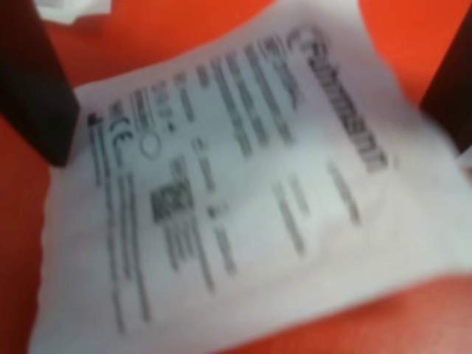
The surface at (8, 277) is 0.0 inches above the table.
